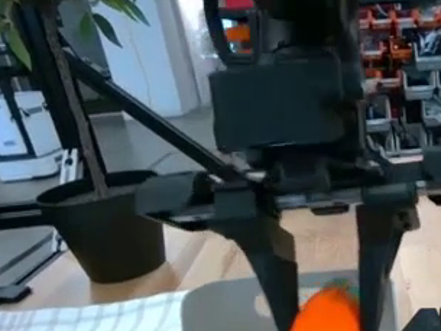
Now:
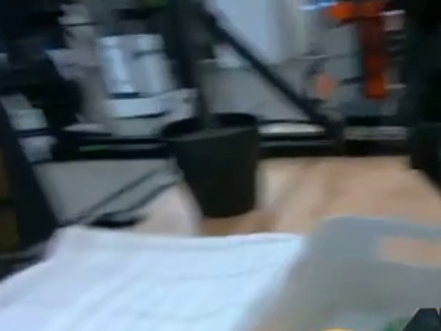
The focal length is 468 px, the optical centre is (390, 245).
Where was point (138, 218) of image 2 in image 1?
[26, 293]
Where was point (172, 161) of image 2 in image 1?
[55, 227]
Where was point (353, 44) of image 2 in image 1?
hidden
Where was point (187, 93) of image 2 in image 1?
[73, 153]
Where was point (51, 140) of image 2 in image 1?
out of view
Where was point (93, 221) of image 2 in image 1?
out of view
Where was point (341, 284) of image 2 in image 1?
out of view
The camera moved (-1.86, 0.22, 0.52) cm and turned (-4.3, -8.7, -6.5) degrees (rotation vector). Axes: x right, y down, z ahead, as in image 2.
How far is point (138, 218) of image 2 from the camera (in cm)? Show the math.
Match in image 1: (26, 293)
Lens distortion: too large to triangulate
Estimated depth ≈ 51.6 cm
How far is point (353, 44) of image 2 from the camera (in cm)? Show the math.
Match in image 1: hidden, so can't triangulate
Estimated depth ≈ 250.6 cm
